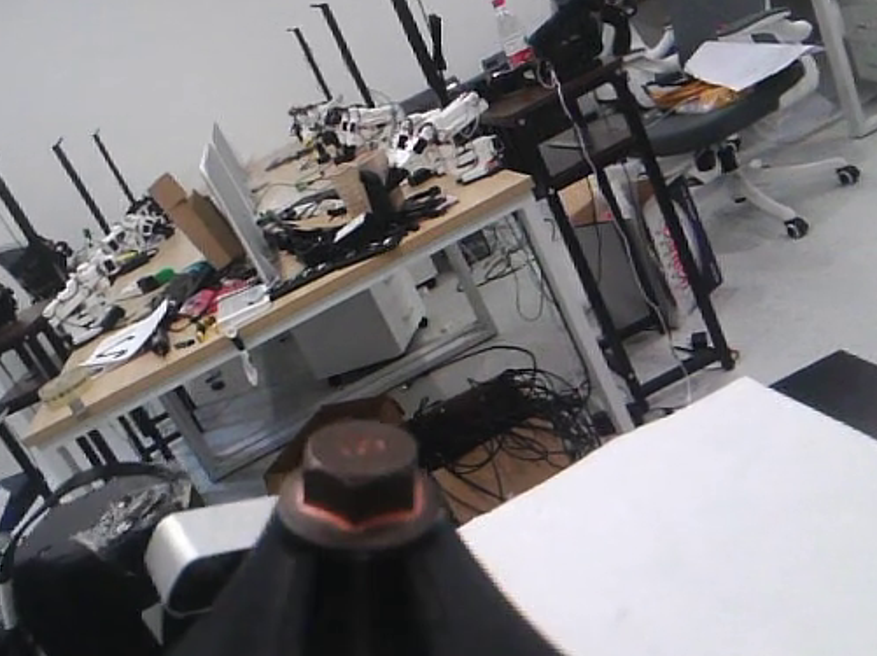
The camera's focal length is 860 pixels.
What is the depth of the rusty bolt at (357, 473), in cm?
10.4
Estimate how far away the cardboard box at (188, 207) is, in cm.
215.8
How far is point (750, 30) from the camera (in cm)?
269.2
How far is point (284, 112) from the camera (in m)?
4.37
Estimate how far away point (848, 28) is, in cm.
330.2
